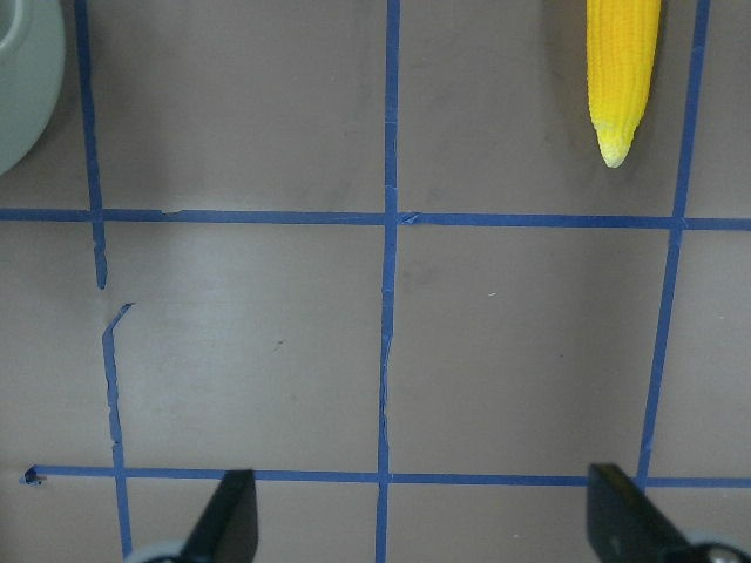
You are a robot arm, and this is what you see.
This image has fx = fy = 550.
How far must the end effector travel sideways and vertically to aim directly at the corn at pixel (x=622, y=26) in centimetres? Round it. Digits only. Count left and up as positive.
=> -16, +21
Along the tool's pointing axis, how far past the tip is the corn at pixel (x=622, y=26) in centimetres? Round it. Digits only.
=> 24
